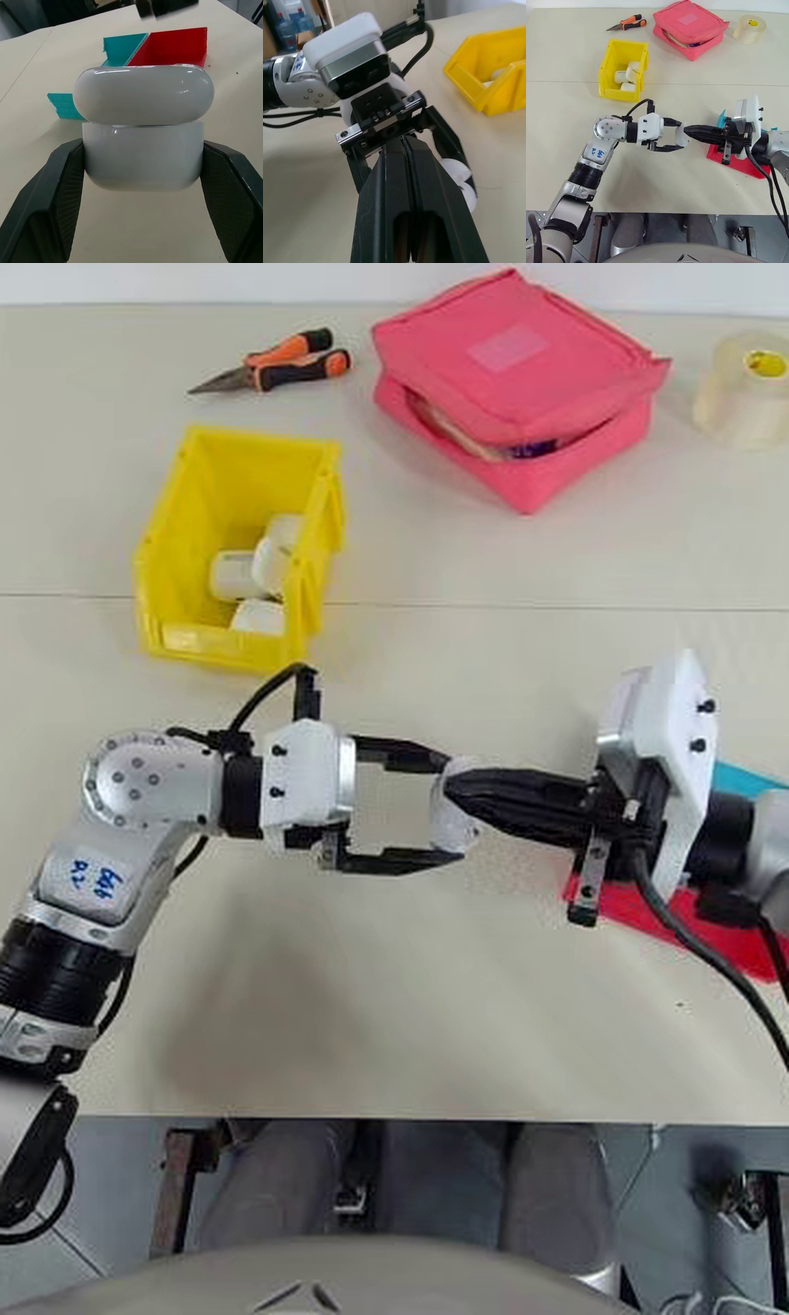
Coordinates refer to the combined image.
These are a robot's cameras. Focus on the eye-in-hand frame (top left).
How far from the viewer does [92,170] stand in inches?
3.52

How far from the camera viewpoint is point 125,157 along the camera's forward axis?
0.084 meters

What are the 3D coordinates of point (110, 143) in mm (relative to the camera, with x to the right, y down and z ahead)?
(-9, 5, 85)

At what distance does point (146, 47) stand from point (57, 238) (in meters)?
0.318

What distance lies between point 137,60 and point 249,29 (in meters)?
0.235

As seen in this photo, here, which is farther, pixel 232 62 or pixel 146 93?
pixel 232 62

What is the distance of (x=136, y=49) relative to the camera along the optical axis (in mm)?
312

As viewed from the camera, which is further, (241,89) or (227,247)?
(241,89)

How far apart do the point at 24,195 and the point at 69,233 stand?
0.020 m

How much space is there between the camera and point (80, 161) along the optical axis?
0.089 metres

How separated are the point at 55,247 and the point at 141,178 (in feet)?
0.123

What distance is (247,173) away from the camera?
0.067m

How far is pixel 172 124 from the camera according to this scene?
8.2 centimetres

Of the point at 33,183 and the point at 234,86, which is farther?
the point at 234,86

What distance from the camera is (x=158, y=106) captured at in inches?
3.04

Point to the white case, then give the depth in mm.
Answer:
(143, 132), 82 mm

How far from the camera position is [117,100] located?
0.078m

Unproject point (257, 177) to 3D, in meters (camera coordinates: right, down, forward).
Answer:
(0.038, 0.014, 0.066)
